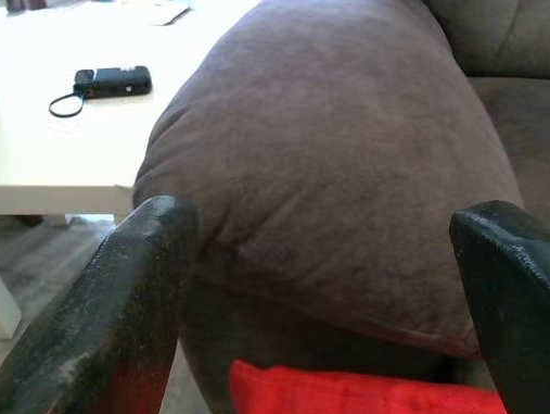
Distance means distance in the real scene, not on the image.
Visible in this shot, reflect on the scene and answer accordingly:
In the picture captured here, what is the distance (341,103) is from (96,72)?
2.076 feet

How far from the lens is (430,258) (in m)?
0.23

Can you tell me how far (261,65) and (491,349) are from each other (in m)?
0.25

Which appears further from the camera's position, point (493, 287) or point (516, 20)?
point (516, 20)

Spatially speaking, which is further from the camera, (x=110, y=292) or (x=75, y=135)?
(x=75, y=135)

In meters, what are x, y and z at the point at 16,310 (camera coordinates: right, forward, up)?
(-0.453, 0.802, -0.181)

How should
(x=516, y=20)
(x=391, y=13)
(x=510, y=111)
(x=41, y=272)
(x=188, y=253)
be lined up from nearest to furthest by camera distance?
(x=188, y=253), (x=391, y=13), (x=510, y=111), (x=516, y=20), (x=41, y=272)

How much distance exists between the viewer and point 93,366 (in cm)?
5.7

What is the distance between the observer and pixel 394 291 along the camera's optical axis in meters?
0.24

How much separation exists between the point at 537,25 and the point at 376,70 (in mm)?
481

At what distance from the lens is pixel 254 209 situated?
0.23 m

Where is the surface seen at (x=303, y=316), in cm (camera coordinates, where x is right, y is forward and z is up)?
(1.8, 28.2, -6.9)

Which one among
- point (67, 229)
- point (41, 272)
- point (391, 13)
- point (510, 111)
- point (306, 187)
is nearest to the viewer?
point (306, 187)

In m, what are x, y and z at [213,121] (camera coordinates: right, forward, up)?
(-0.035, 0.256, 0.050)

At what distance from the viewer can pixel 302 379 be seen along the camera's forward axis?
25.1 cm

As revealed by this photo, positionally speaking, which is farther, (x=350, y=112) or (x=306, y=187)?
(x=350, y=112)

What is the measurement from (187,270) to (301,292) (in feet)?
0.52

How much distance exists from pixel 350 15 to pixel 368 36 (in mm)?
52

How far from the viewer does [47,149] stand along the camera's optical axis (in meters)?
0.62

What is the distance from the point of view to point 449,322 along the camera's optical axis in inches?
9.64

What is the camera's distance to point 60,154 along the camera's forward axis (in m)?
0.61

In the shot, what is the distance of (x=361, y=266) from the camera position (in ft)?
0.76

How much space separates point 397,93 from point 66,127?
21.68 inches
